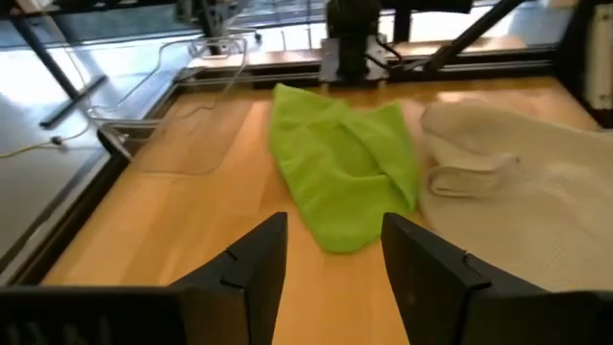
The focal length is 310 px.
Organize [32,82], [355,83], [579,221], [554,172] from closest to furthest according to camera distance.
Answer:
[579,221] < [554,172] < [355,83] < [32,82]

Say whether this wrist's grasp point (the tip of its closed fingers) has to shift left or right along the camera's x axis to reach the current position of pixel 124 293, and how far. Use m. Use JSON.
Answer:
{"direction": "left", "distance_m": 0.031}

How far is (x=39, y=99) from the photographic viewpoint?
8.284ft

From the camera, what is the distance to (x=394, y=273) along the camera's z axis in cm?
9.3

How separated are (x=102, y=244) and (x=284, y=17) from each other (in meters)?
2.686

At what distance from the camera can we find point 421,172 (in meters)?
0.416

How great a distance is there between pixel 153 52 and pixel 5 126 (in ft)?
4.227

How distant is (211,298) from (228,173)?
426mm

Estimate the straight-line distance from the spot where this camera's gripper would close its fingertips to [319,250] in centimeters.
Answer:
25.2

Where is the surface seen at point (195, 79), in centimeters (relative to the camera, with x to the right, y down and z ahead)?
(-23.9, -20.4, 65.2)

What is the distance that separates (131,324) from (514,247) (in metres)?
0.384

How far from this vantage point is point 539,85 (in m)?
0.530

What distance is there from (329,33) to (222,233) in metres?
0.388

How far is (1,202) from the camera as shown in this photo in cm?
170.3

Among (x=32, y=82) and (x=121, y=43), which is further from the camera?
(x=121, y=43)

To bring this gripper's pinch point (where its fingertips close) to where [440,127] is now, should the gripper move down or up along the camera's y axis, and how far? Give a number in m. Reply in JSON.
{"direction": "up", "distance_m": 0.092}

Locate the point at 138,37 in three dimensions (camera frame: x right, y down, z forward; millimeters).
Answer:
(-1682, -1358, 3026)

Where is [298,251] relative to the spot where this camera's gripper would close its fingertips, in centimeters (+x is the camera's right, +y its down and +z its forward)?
(-2.2, 6.8, 24.5)

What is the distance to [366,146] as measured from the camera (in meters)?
0.432

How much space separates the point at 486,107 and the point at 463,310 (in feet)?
1.600

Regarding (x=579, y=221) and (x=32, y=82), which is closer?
(x=579, y=221)

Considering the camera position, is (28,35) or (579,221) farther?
(28,35)

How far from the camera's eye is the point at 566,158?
40.8 centimetres

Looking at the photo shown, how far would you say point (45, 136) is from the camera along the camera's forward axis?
2.126 m

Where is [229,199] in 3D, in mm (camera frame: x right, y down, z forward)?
(-108, 33, 422)

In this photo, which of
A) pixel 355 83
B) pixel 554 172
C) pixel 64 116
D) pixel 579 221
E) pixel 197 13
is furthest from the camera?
pixel 64 116

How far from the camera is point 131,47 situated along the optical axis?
3.053 metres
